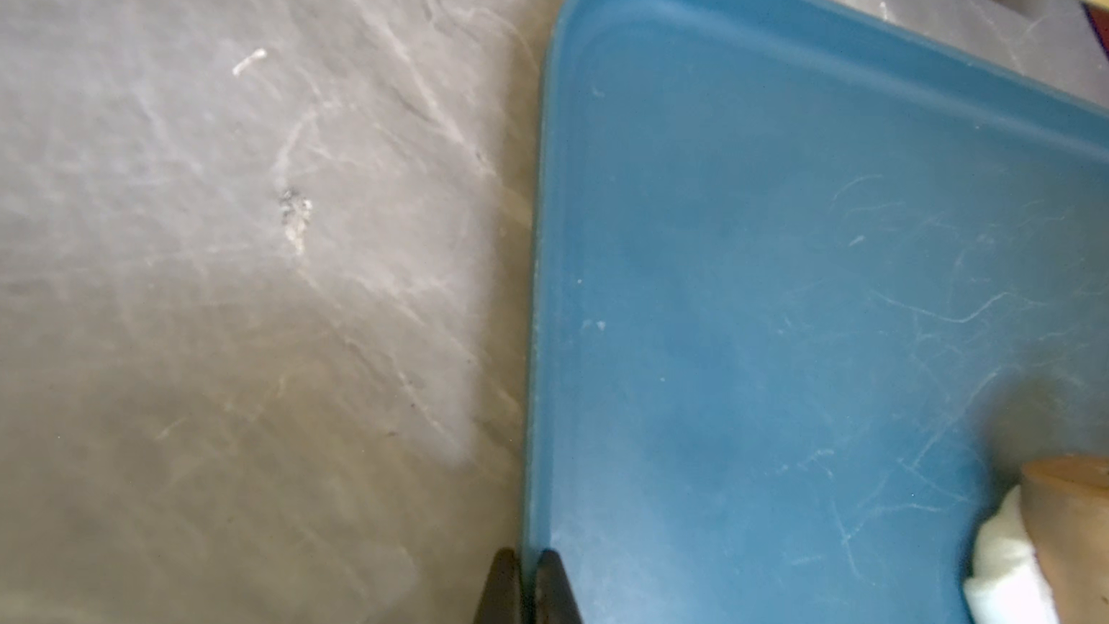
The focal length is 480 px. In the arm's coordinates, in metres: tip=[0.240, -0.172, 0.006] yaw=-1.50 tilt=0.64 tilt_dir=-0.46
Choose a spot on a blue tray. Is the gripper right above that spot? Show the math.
Blue tray: at (867, 255)
Where the gripper would land: (515, 571)
Offset right in the picture ≈ 0.104 m
Offset up in the picture ≈ 0.065 m
Picture right, in the arm's axes = (cos(yaw), sin(yaw)) = (cos(-1.50), sin(-1.50)) = (0.071, -0.997)
Picture up, in the arm's axes = (-sin(yaw), cos(yaw)) = (0.997, 0.071)
Move = offset right * picture right + offset up * picture up = 0.104 * (0.071, -0.997) + 0.065 * (0.997, 0.071) = (0.072, -0.099) m
New position = tip + move = (0.240, -0.172) + (0.072, -0.099) = (0.312, -0.271) m
Distance to move = sqrt(0.072^2 + (-0.099)^2) = 0.122 m
Lined up (within 0.02 m)? 0.122 >= 0.02, so no
